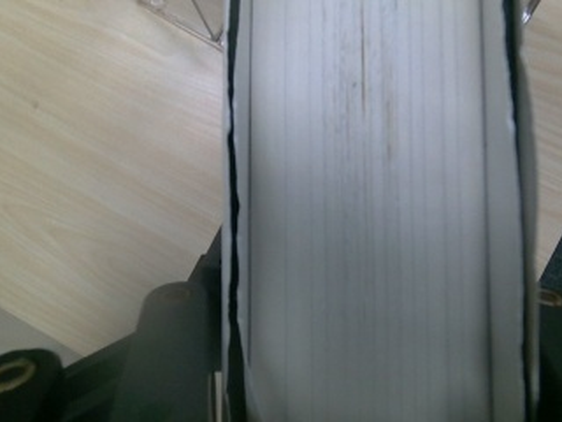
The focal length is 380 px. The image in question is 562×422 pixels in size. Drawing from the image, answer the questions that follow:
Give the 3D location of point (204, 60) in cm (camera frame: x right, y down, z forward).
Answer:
(-5.7, -11.4, 29.2)

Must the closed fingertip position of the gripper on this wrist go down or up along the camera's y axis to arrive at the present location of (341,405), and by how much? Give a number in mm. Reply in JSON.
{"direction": "down", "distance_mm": 26}

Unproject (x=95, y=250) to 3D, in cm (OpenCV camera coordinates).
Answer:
(-14.0, 3.0, 29.8)

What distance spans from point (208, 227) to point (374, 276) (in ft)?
0.78

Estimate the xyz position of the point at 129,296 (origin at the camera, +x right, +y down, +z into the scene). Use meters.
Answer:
(-0.114, 0.064, 0.293)

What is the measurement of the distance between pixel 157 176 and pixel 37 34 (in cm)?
15.0

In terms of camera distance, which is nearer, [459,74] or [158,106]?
[459,74]

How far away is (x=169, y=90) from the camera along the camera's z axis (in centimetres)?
29.5

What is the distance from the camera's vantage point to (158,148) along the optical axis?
29.5 centimetres

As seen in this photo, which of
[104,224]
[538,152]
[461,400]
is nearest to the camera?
[461,400]

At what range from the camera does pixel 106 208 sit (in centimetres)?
29.8

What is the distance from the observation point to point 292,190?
6.4 cm

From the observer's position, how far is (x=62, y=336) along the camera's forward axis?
0.976 feet

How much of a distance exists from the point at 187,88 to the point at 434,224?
0.27 m

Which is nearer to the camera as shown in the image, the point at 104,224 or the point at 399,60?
the point at 399,60

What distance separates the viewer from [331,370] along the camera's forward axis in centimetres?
6.2

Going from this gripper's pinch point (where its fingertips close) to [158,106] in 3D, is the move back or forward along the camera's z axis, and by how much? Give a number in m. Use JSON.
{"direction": "forward", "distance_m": 0.184}

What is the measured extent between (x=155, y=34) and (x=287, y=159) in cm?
28.2

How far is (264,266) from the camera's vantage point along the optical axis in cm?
6.4

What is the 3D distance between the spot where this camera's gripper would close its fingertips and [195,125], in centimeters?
20.9

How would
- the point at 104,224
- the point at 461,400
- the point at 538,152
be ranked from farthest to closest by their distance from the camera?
the point at 104,224
the point at 538,152
the point at 461,400

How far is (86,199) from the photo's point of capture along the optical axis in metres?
0.30

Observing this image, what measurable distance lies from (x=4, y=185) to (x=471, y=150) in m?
0.35

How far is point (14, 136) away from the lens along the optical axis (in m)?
0.31

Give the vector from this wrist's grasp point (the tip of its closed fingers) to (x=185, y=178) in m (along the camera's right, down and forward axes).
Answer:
(-0.086, -0.031, 0.180)

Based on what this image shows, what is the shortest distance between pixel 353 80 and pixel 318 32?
0.033 feet

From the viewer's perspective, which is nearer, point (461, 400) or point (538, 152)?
point (461, 400)
